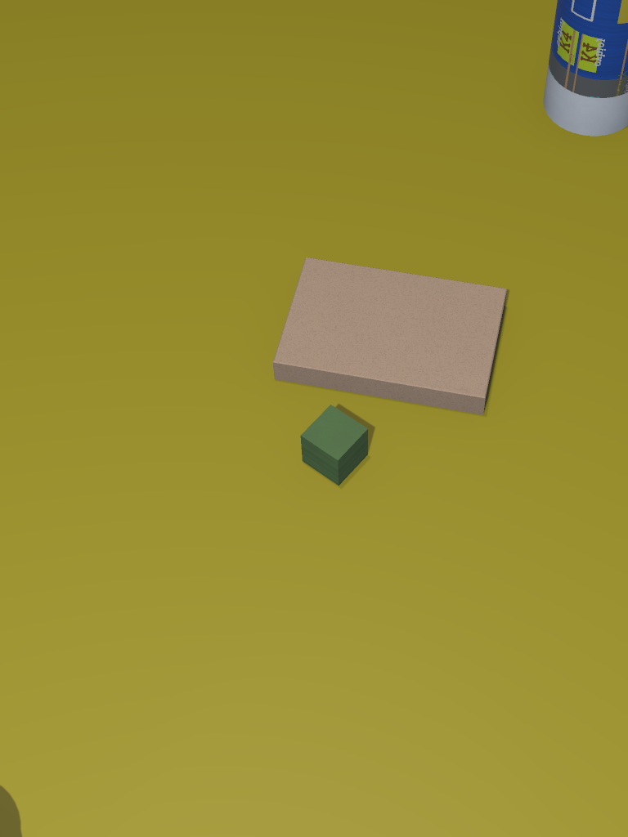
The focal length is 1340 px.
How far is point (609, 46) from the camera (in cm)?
99.9
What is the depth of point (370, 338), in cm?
93.9
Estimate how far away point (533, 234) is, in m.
1.017
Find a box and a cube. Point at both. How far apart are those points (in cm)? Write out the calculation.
Box: pixel (392, 335), depth ≈ 94.0 cm
Cube: pixel (334, 445), depth ≈ 87.8 cm
Gap in the image plane ≈ 8.6 cm
Depth gap = 94.0 - 87.8 = 6.2 cm
Distance = sqrt(gap in the image plane^2 + depth gap^2) = sqrt(8.6^2 + 6.2^2) = 10.6 cm
